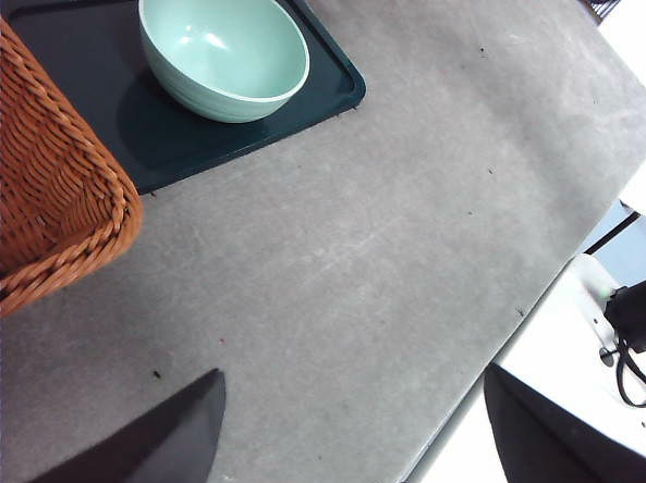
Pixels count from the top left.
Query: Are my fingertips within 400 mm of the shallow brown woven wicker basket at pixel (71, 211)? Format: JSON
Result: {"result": true}
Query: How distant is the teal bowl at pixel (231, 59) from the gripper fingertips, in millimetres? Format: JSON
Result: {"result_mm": 357}
